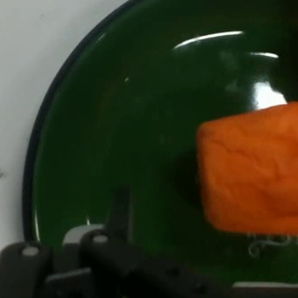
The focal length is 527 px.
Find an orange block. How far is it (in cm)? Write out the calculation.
Pixel: (260, 167)
Endpoints: (254, 112), (266, 233)
Size in the image = √((266 - 254)² + (233 - 112)²) = 122 px
Actual size ≈ 5.1 cm
Depth = focal length · actual size / size in the image = 527 · 5.1 / 122 = 22.0 cm
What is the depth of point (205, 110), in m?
0.277
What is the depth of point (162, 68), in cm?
27.9
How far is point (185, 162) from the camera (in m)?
0.271
